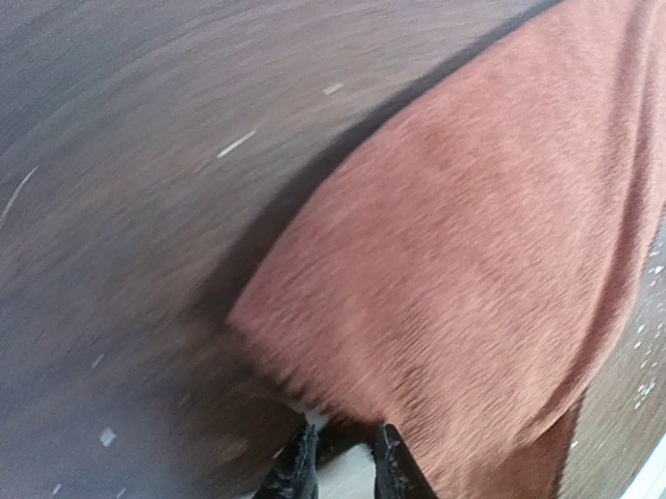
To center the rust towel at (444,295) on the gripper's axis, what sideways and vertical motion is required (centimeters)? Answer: 3.0 centimeters right and 3.5 centimeters up
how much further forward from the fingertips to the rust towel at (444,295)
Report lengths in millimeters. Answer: 26 millimeters
